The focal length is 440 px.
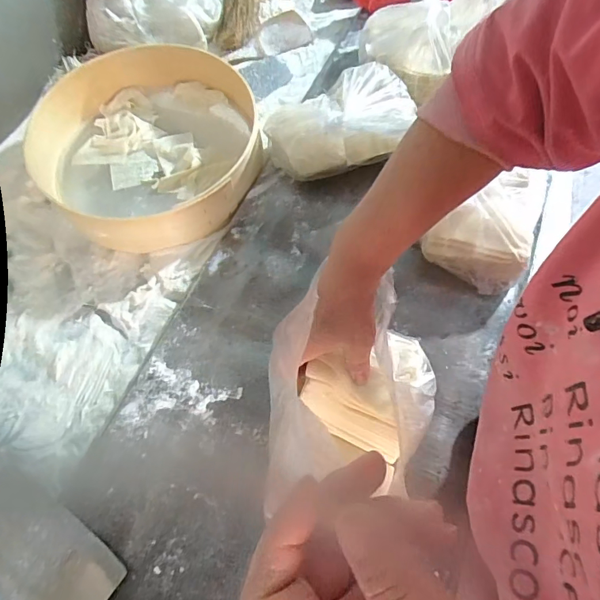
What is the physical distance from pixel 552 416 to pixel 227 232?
16.51 inches

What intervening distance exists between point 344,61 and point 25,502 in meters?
0.734

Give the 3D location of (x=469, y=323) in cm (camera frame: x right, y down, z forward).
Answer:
(18.8, 2.7, 48.7)

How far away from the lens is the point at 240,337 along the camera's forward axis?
0.488m

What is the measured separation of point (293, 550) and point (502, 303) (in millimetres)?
422

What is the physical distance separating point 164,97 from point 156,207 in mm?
192

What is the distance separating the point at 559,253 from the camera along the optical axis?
0.237 meters

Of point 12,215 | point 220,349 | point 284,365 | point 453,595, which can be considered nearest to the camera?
point 453,595

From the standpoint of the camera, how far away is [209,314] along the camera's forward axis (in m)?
0.507

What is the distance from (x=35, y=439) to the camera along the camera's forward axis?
0.471 meters

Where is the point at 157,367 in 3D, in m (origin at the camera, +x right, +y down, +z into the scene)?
(-0.155, 0.074, 0.476)

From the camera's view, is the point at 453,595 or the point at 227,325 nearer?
the point at 453,595

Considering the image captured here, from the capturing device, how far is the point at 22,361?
515mm

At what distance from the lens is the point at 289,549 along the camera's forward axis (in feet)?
0.509

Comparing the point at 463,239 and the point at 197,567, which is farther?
the point at 463,239

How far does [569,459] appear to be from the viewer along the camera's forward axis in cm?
21.0

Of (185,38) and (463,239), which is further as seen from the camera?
(185,38)

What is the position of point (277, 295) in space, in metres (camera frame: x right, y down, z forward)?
(-0.026, -0.006, 0.504)

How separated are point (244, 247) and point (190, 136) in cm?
20.4

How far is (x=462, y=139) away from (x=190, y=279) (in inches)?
14.03

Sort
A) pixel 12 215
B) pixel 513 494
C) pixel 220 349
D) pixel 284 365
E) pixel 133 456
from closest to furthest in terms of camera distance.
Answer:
pixel 513 494
pixel 284 365
pixel 133 456
pixel 220 349
pixel 12 215

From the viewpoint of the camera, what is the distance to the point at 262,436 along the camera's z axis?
440 mm

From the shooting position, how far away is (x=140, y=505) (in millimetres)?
415
